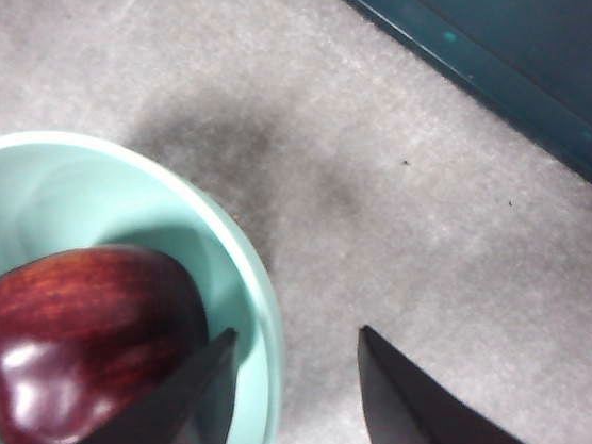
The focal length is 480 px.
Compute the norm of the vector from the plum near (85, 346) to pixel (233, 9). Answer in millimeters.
115 mm
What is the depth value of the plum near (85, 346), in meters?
0.123 m
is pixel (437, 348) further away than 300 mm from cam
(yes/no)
No
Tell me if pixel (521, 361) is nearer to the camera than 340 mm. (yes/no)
Yes
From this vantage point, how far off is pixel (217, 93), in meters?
0.165 m
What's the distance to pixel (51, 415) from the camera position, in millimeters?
120 mm
